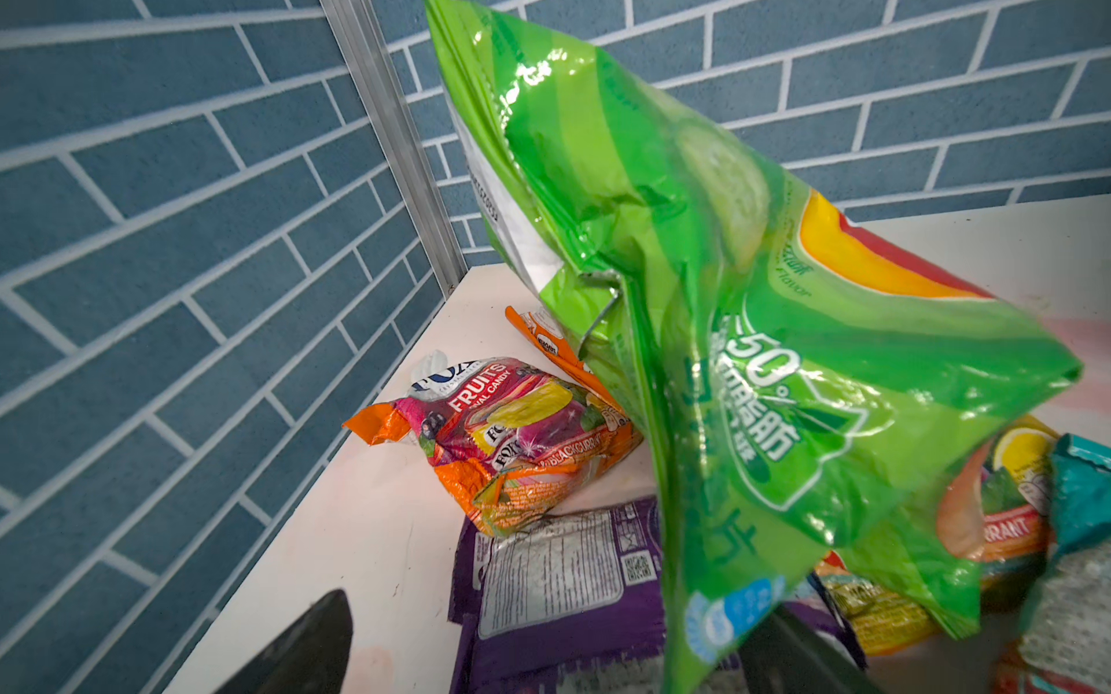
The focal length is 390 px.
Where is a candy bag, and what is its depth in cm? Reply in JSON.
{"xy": [518, 435], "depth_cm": 19.9}
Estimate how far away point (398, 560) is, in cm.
22.4
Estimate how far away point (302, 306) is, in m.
0.34
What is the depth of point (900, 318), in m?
0.09
